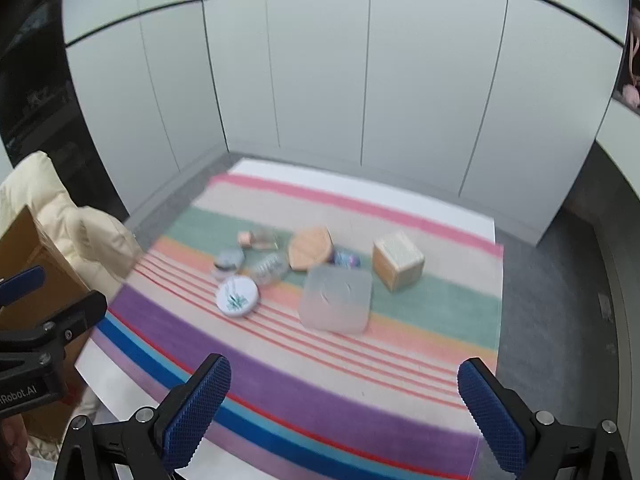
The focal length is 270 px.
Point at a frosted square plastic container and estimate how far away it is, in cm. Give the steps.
Location: (335, 302)
Opposite edges: (302, 294), (370, 303)
Span in pixels = √((370 - 302)² + (303 - 294)²) = 69 px
Actual span ≈ 7.8 cm
Depth = focal length × actual span / span in pixels = 270 × 7.8 / 69 = 30.5 cm
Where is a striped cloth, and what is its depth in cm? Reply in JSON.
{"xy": [364, 421], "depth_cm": 25.4}
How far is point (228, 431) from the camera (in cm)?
24.0
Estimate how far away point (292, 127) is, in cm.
117.4
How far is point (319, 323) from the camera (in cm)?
31.0
